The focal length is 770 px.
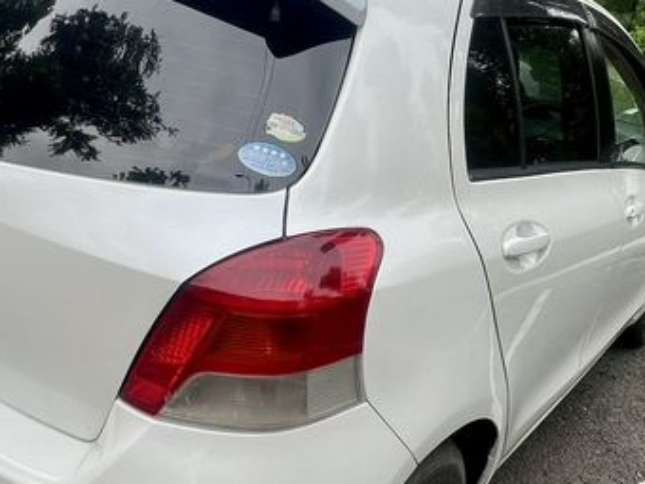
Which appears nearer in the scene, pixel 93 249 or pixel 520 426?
pixel 93 249

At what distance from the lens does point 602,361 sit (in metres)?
3.88

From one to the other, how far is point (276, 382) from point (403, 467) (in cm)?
39

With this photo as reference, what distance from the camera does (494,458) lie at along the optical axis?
2.14 metres

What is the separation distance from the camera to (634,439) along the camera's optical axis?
3.21 meters

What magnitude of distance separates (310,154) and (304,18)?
315mm

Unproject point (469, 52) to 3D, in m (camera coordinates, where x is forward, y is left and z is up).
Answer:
(1.95, -0.38, 0.49)

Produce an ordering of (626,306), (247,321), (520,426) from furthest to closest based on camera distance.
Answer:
1. (626,306)
2. (520,426)
3. (247,321)

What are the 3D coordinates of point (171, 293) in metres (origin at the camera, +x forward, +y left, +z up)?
(1.39, 0.26, -0.09)

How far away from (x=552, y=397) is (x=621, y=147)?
3.49ft

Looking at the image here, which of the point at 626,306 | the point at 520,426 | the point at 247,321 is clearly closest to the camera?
the point at 247,321

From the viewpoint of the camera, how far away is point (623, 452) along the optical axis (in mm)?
3100

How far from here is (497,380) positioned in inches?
78.3

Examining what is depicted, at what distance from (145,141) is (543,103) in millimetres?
1302

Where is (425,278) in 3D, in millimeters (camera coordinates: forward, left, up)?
(1635, -226, -78)

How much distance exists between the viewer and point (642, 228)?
299 cm

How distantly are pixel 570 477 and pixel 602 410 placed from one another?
0.64m

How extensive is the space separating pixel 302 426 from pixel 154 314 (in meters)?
0.34

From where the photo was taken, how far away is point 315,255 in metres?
1.44

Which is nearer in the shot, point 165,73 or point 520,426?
point 165,73

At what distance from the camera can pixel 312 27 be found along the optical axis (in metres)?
1.62

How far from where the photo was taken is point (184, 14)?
166 centimetres

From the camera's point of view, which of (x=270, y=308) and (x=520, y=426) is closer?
(x=270, y=308)
